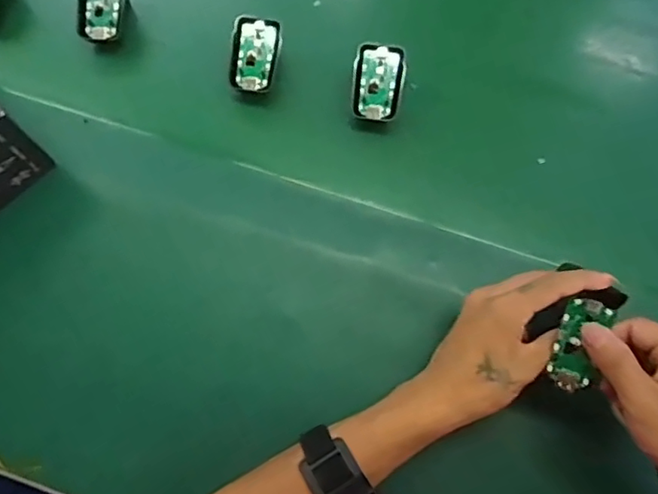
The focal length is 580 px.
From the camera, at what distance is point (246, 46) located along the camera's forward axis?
1.766ft

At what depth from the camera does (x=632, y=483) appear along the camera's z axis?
1.431ft

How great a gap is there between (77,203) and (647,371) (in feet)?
1.58

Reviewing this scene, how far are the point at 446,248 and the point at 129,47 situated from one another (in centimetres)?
36.9

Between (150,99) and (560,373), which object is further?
(150,99)

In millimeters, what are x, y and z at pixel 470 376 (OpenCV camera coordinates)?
(98, 89, 398)

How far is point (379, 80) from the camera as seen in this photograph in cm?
52.8

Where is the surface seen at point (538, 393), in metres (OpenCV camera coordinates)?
(0.160, 0.112, 0.440)

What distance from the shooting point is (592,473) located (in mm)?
443

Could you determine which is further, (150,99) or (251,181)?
(150,99)

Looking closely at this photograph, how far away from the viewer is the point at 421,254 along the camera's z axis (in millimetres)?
489

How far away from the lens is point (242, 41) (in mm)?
540

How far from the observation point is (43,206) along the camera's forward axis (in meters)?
0.52

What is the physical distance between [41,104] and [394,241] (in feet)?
1.13

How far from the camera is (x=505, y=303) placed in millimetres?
393

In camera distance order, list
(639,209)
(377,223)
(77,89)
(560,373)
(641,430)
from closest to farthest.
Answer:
1. (641,430)
2. (560,373)
3. (377,223)
4. (77,89)
5. (639,209)

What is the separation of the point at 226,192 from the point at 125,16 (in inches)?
8.37

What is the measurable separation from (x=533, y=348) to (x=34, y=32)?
572 millimetres

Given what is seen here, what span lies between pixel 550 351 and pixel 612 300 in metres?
0.06

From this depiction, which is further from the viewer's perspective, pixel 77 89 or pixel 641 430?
pixel 77 89

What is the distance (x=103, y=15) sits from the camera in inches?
21.77

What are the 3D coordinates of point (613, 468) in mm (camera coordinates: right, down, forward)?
(217, 168, 439)

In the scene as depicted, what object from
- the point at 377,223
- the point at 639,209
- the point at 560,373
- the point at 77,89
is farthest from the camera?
the point at 639,209
